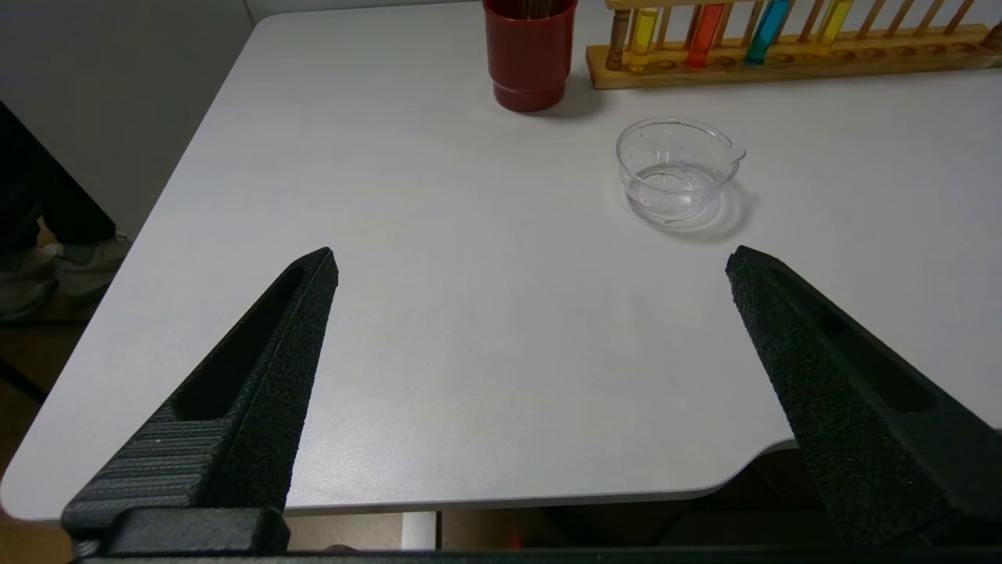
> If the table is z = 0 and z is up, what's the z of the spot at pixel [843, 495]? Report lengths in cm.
19.1 cm
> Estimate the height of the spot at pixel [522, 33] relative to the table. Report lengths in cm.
7.1 cm
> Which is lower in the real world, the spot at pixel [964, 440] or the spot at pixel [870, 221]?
The spot at pixel [870, 221]
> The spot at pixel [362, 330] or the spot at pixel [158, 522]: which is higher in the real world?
The spot at pixel [158, 522]
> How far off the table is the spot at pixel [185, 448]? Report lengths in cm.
21.4 cm
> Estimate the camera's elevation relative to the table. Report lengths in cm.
28.1 cm
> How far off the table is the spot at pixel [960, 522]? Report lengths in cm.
21.0 cm
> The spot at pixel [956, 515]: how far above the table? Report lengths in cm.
21.0 cm
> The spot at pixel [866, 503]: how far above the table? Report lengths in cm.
19.6 cm
